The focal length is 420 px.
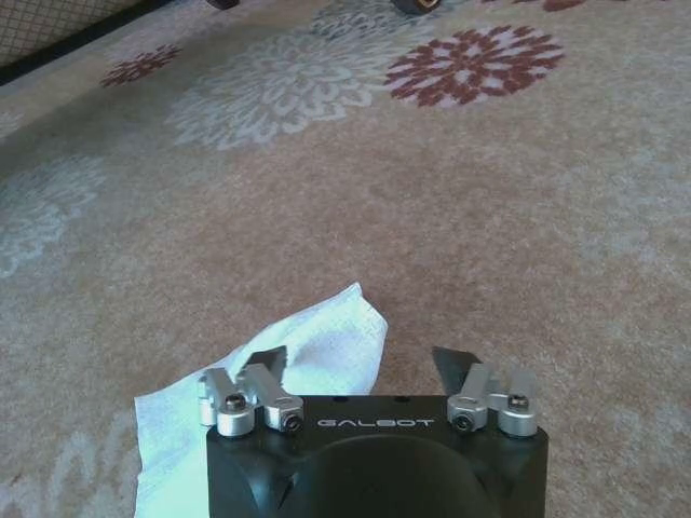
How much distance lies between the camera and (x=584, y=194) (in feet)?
1.053

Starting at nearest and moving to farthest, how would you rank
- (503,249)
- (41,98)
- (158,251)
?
(503,249) < (158,251) < (41,98)

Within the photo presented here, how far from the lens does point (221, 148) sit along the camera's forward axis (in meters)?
0.551

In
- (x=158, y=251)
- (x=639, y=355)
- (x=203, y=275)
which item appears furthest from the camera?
(x=158, y=251)

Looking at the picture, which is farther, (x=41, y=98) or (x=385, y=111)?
(x=41, y=98)

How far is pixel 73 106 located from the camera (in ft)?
2.938

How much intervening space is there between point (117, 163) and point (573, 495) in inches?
25.81

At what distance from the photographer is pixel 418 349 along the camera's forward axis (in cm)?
27.1

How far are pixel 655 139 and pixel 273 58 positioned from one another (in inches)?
23.76

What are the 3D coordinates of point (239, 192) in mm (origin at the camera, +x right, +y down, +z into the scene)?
(-111, -76, 462)

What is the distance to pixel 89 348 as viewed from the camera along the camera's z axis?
0.358 meters

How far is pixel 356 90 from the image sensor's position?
558 mm

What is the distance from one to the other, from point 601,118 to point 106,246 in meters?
0.514

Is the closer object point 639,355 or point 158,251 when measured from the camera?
point 639,355

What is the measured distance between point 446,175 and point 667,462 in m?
0.261

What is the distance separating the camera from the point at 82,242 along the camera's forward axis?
19.04 inches

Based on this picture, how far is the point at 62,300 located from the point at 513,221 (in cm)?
42.6

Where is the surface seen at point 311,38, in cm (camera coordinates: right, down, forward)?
(-5.3, -40.5, 76.0)

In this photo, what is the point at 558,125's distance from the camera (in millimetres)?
388

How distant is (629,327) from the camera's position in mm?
242

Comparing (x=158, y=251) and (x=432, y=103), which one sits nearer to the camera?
(x=158, y=251)

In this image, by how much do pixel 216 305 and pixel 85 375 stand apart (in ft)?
0.382

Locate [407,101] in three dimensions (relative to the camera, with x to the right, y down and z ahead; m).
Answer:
(0.079, -0.189, 0.498)
